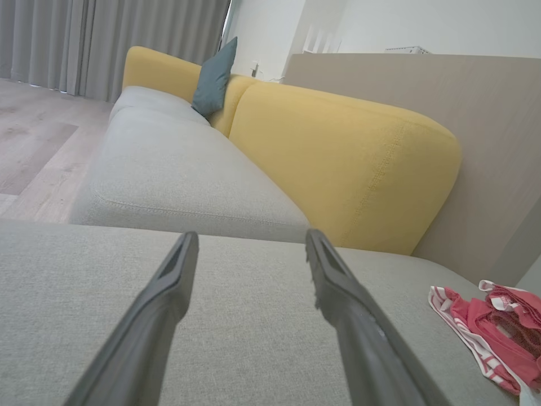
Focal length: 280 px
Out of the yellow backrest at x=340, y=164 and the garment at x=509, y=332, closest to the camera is the garment.
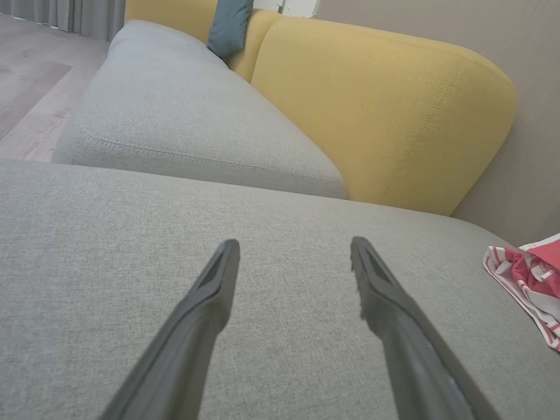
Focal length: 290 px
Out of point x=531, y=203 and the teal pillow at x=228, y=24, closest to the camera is point x=531, y=203.
